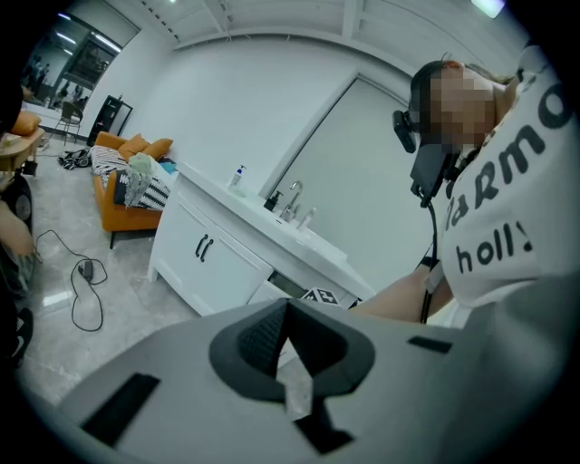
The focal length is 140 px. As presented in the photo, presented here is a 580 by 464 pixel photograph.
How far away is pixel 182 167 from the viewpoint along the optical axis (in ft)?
1.624

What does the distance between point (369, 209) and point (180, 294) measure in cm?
146.6

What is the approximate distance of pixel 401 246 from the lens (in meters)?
1.041

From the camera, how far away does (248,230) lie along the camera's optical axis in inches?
20.25

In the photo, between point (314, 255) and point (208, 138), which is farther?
point (208, 138)

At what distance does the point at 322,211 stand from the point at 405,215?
2.556ft

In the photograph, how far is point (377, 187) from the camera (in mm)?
1017

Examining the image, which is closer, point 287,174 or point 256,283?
point 256,283

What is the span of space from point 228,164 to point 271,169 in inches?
14.73

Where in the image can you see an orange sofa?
(129, 218)

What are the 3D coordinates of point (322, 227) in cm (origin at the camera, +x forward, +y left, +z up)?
(112.1, -28.0, 3.6)

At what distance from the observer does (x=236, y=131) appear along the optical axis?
96.4 centimetres

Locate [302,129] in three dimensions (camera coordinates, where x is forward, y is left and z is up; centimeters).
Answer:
(89.1, -10.3, 78.4)

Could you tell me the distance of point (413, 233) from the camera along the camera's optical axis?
1008 millimetres

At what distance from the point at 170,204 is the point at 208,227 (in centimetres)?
28.6

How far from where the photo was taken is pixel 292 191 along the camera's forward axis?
1.121m

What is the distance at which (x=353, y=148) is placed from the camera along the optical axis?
1.009 metres

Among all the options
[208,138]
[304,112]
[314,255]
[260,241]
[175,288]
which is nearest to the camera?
[314,255]
